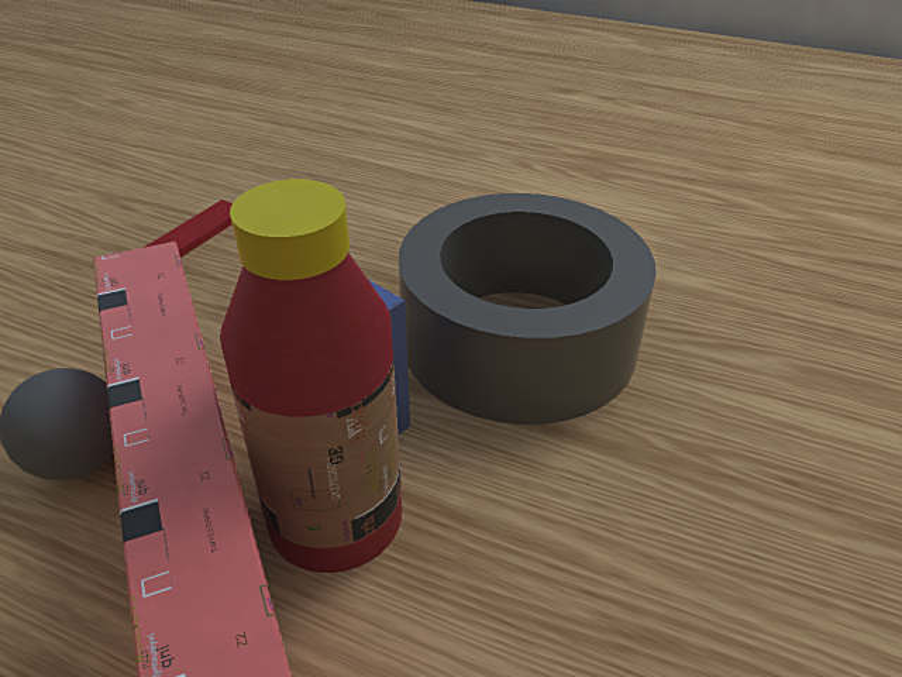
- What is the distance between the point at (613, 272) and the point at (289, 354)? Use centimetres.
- ~16.7 centimetres
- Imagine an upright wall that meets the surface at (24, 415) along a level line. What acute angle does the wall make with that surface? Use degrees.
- ~54°
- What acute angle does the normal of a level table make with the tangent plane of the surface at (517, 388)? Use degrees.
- ~0°
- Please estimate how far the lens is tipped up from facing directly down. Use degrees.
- ~50°
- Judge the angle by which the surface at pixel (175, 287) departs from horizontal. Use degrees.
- ~0°
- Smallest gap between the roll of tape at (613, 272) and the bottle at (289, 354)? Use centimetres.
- ~4.6 centimetres
